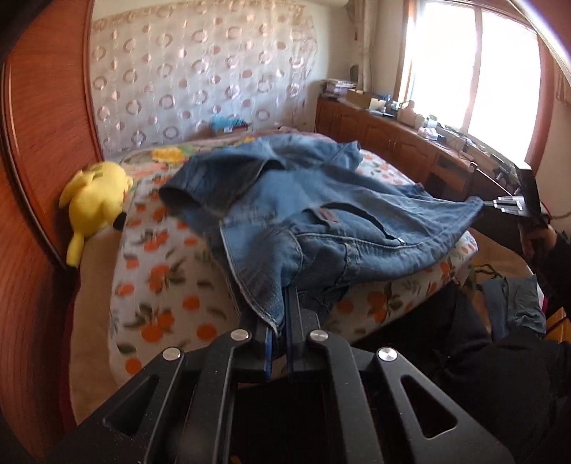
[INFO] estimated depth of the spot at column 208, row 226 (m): 0.32
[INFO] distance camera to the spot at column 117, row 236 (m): 0.56
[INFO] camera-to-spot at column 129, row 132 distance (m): 1.54
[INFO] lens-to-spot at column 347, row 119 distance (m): 1.83
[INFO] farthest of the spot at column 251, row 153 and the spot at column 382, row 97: spot at column 382, row 97
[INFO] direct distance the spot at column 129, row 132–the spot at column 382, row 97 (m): 2.45
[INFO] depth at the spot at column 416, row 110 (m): 1.41
